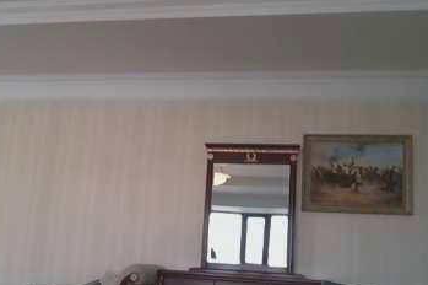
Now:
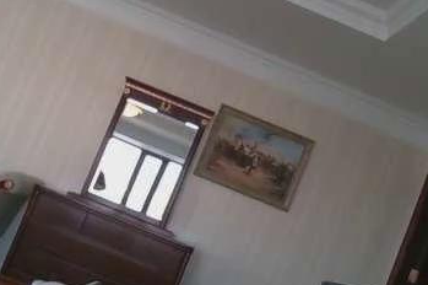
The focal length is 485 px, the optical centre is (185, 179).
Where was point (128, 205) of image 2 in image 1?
[248, 262]
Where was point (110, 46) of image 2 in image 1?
[181, 122]
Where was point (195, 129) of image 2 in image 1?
[287, 170]
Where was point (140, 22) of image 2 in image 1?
[200, 92]
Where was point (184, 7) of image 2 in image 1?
[235, 62]
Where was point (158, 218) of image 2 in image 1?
[282, 265]
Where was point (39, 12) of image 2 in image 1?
[111, 118]
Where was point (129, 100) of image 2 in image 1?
[215, 164]
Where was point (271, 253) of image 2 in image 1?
[413, 263]
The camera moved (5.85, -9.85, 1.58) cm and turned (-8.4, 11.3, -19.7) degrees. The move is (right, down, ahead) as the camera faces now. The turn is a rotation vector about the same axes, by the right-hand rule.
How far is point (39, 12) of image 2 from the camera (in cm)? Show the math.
In image 1: (111, 118)
Lens distortion: small
Corrected for the turn = (111, 118) rotated by (8.4, -11.3, 19.7) degrees = (47, 0)
Parallax in y = 0 - 12 = -12 px
Pixels from centre = 0 - 179 = -179 px
Depth = (focal length * move down - pixels from centre * move ahead) / parallax = (485 * (-9.85) - (-179) * 1.58) / (-12) = (-4777.25 - (-282.82)) / (-12) = -4494.43 / (-12) = 374.5 cm
